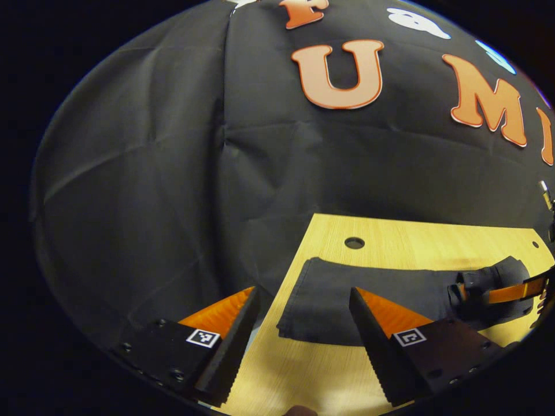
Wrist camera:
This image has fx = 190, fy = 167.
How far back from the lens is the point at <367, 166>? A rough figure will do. About 531 mm.
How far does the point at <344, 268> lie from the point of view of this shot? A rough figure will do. About 391 mm.
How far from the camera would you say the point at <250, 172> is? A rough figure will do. About 688 mm.
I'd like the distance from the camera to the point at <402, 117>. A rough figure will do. About 395 mm.
